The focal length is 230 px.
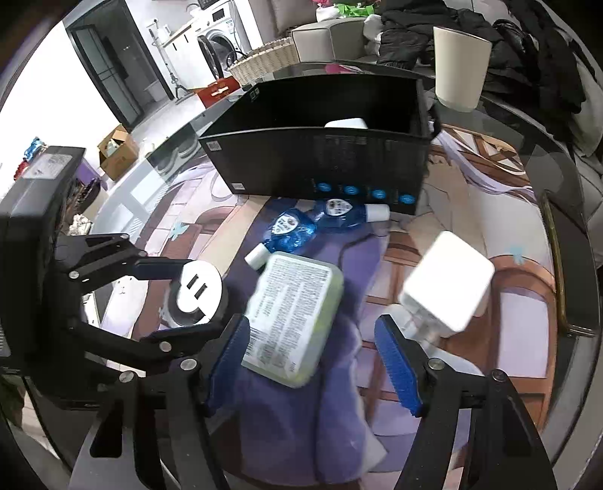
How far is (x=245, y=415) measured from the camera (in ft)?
0.409

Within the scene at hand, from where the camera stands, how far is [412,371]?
0.235 ft

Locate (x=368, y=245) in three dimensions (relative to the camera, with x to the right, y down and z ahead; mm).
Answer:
(41, -11, 164)

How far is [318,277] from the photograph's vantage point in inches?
5.46

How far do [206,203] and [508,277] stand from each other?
0.940ft

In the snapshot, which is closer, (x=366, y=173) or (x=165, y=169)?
(x=366, y=173)

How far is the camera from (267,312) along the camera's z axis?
0.136 m

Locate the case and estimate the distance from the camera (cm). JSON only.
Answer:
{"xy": [294, 317], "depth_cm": 13.1}

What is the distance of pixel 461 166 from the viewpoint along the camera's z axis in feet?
0.601

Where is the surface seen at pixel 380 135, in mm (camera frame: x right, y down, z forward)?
(39, -72, 115)

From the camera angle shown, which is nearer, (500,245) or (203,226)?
(500,245)

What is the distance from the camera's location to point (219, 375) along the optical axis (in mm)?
74

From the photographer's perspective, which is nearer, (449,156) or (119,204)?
(449,156)

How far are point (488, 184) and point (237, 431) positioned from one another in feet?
0.976

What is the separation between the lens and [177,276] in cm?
16.6

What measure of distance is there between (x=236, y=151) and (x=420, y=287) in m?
0.162

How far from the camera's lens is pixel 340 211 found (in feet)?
0.526

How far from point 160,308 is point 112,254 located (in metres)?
0.070

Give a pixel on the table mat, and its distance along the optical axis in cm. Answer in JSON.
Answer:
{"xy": [339, 415], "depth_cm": 11.7}
